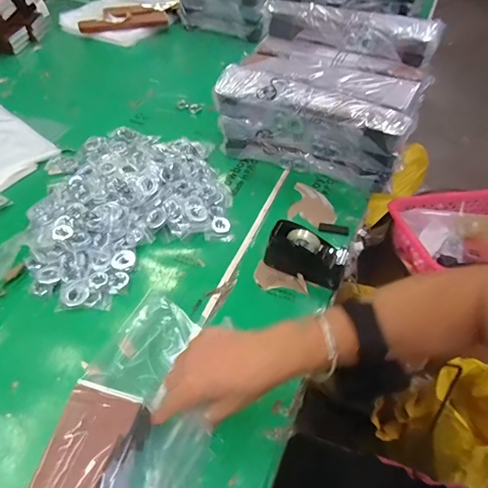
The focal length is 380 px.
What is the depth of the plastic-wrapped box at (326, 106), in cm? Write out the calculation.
Endpoints: (214, 84), (408, 137)
Real size ≈ 33.7 cm
Size in pixels = √((408 − 214)² + (137 − 84)²) = 201 px
Depth = focal length × real size / size in pixels = 380 × 33.7 / 201 = 63.7 cm
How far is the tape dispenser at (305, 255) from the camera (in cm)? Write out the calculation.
Endpoints: (268, 240), (344, 271)
Real size ≈ 11.9 cm
Size in pixels = √((344 − 268)² + (271 − 240)²) = 82 px
Depth = focal length × real size / size in pixels = 380 × 11.9 / 82 = 55.1 cm
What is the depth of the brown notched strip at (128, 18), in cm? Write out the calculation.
Endpoints: (77, 22), (168, 14)
Real size ≈ 25.6 cm
Size in pixels = √((168 − 77)² + (22 − 14)²) = 91 px
Depth = focal length × real size / size in pixels = 380 × 25.6 / 91 = 106.9 cm
